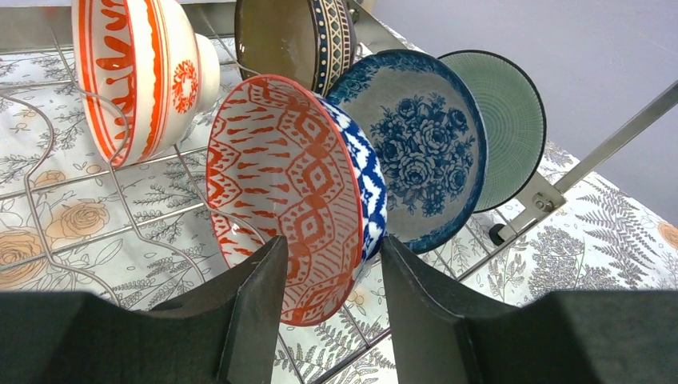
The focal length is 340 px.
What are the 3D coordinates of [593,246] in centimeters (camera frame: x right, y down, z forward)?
(26.1, 5.3, 35.1)

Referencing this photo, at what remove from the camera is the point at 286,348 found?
0.211 meters

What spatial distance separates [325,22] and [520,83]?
0.403 feet

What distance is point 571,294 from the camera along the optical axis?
0.035 meters

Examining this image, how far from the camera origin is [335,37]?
0.690ft

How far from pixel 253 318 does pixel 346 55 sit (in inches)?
7.25

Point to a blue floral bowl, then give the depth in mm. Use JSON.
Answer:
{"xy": [424, 144], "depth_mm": 230}

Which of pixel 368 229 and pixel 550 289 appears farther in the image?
pixel 550 289

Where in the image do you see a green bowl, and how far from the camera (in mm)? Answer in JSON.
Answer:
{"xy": [504, 120], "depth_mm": 217}

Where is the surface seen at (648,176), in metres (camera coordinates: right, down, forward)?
(0.422, -0.027, 0.466)

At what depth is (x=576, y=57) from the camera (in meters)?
0.447

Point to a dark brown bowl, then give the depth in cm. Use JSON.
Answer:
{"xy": [292, 36], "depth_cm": 27.4}

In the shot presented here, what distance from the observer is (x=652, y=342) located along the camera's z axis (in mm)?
32

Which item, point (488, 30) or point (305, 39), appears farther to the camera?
point (488, 30)

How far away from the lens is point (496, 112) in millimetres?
220

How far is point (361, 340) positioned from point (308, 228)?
9.1 centimetres

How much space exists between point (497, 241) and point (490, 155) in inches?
4.65

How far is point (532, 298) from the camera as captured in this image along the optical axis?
0.952 ft

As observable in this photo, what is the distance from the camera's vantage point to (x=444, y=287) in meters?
0.088

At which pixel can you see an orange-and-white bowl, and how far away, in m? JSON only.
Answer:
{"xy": [137, 72], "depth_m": 0.153}

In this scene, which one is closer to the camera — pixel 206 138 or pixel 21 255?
pixel 21 255
